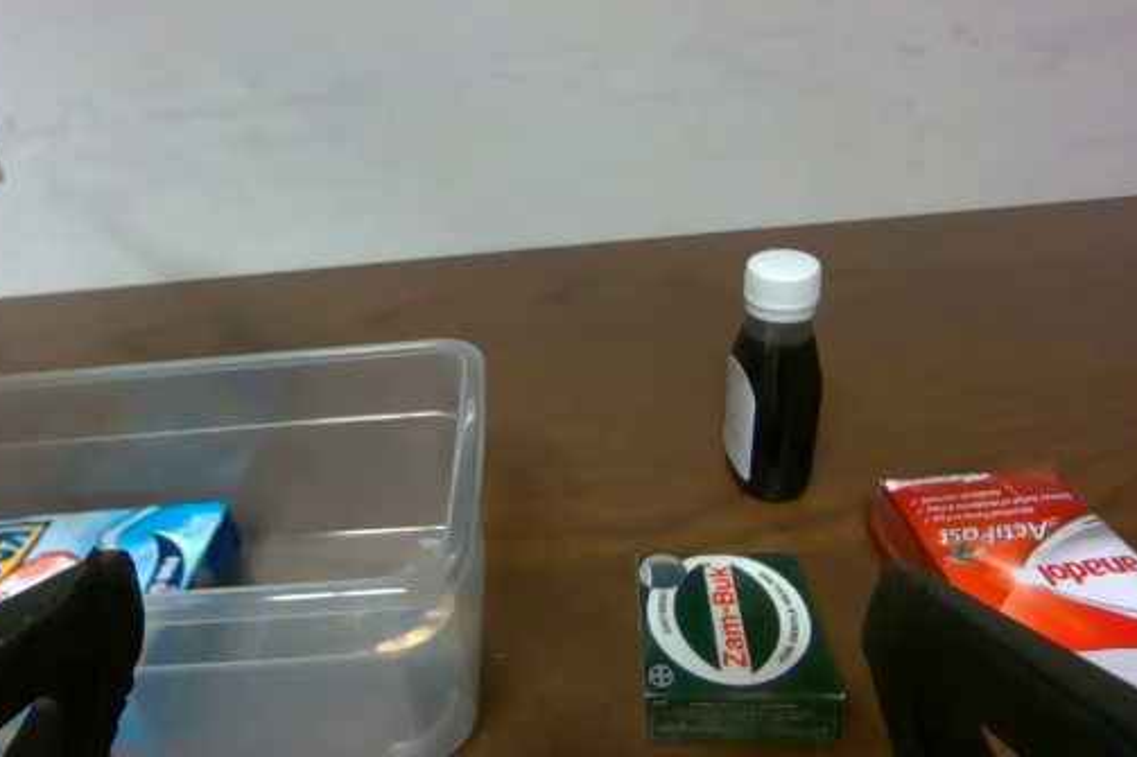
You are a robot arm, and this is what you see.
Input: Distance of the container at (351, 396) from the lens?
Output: Depth: 30.8 cm.
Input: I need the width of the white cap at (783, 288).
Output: Around 2.8 cm across.
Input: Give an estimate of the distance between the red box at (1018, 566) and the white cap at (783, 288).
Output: Roughly 12.6 cm.
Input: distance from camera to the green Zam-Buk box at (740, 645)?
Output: Roughly 24.8 cm from the viewpoint.
